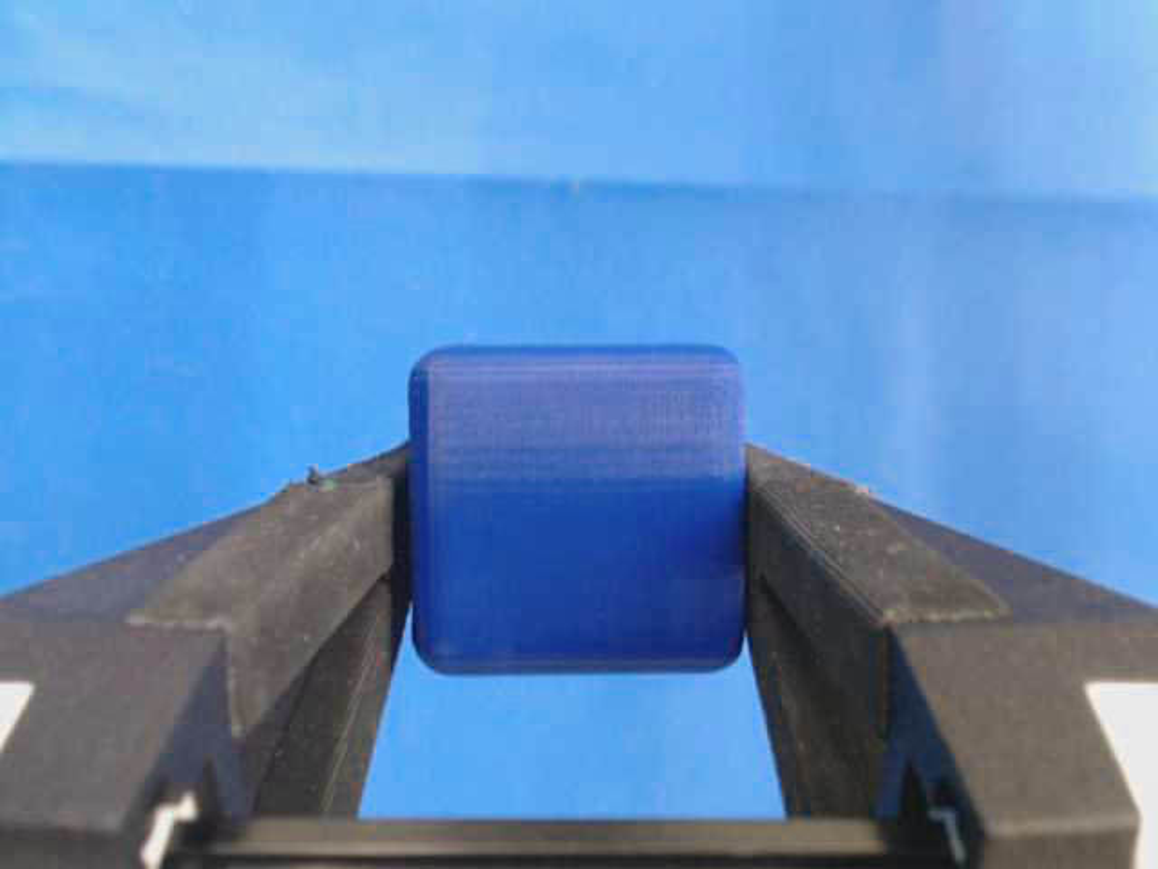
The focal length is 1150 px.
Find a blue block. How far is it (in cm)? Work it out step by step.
Location: (576, 471)
Opposite edges: (411, 510), (742, 508)
Apparent size = sqrt((742 - 411)^2 + (510 - 508)^2) = 331 px
Physical size: about 4.0 cm
Distance from the camera = focal length * physical size / apparent size = 1150 * 4.0 / 331 = 13.9 cm
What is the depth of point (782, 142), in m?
0.30
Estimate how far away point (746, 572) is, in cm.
14.2
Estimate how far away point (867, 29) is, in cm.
29.7
